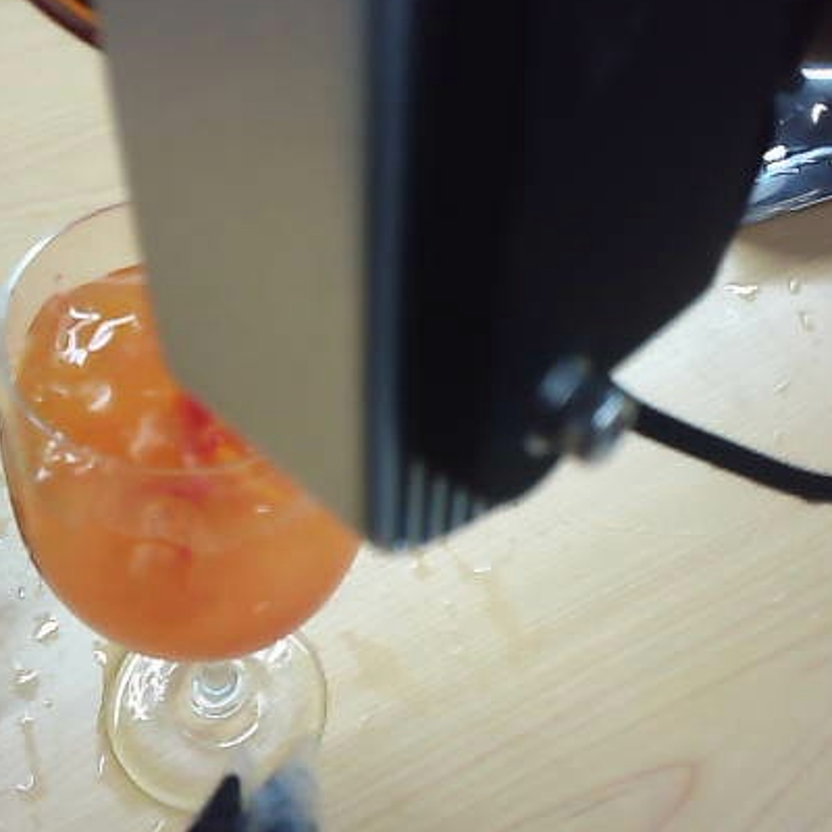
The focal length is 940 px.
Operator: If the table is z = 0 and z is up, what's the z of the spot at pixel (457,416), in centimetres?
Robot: 28.1 centimetres
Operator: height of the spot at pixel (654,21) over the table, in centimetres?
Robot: 30.0 centimetres
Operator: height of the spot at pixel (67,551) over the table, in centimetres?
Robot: 16.6 centimetres
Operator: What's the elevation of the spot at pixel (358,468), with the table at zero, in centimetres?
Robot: 27.5 centimetres
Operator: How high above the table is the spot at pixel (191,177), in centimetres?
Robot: 28.5 centimetres
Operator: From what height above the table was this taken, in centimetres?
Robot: 32.5 centimetres
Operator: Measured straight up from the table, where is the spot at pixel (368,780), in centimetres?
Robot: 0.0 centimetres
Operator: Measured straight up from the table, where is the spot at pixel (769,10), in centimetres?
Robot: 29.7 centimetres
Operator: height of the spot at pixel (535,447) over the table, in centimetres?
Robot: 27.8 centimetres
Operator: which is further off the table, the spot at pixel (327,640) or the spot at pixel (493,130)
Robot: the spot at pixel (493,130)
